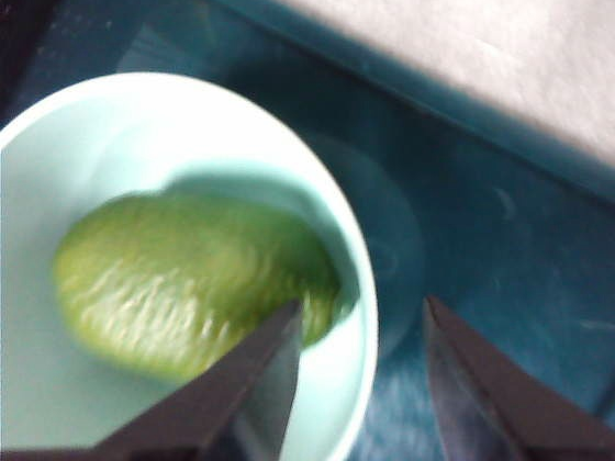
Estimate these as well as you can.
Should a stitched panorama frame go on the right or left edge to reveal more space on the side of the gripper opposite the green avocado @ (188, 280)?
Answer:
right
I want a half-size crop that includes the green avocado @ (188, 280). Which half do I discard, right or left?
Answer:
right
